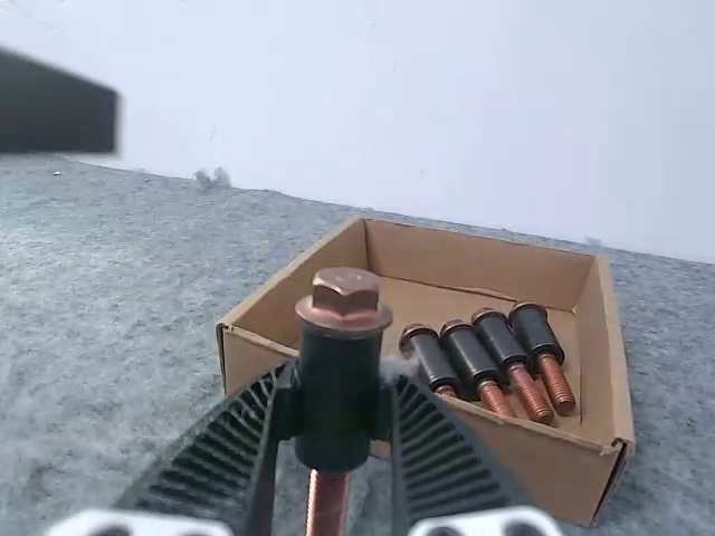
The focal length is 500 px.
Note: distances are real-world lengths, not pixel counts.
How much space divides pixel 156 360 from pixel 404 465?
0.254 meters

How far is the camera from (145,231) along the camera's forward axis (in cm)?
49.4

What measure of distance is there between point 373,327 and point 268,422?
0.099 ft

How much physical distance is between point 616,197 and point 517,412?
0.319 m

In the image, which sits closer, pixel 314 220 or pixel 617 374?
pixel 617 374

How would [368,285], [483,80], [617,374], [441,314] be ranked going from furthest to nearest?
1. [483,80]
2. [441,314]
3. [617,374]
4. [368,285]

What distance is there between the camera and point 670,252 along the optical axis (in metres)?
0.510

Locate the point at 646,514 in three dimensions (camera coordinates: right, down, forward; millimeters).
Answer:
(129, 114, 233)

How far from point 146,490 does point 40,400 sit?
239 mm

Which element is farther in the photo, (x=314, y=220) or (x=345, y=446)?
(x=314, y=220)

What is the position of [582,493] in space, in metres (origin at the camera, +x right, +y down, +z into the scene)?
(0.089, 0.093, 0.209)

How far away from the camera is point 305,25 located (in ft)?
1.753

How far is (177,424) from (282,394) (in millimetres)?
171

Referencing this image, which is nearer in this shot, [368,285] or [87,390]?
[368,285]

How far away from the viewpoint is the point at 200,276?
41.0cm

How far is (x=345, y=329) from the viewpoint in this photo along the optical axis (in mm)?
111

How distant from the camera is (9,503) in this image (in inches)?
8.31

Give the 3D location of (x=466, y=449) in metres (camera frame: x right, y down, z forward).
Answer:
(0.018, 0.034, 0.093)

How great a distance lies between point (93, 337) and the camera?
326 millimetres

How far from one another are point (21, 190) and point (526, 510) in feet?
2.270

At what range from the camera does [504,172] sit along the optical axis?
1.758 ft

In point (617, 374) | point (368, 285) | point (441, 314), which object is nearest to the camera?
point (368, 285)

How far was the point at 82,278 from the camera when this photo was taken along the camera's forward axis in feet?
1.312
